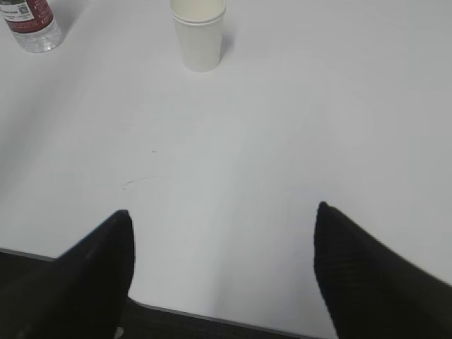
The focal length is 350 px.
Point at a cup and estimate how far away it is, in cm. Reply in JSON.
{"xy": [196, 30], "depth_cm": 42.8}
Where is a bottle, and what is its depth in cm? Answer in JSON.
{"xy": [30, 20], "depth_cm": 47.3}
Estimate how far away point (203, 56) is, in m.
0.47
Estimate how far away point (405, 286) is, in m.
0.07
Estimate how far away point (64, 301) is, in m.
0.07
